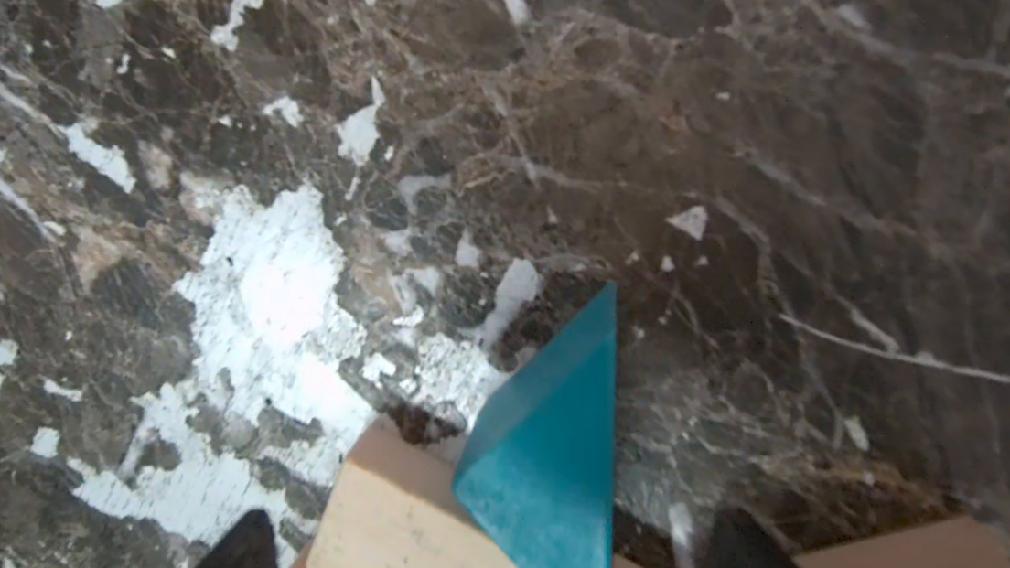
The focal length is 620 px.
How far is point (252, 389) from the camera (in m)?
0.15
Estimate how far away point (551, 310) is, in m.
0.13
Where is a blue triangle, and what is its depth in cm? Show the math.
Position in the image: (535, 466)
Endpoints: (458, 468), (613, 472)
Span in pixels = √((613 − 458)² + (472 − 468)²) = 155 px
Physical span ≈ 2.7 cm
Distance from the camera = focal length × physical span ÷ span in pixels = 620 × 2.7 ÷ 155 = 10.8 cm
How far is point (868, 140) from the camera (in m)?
0.12
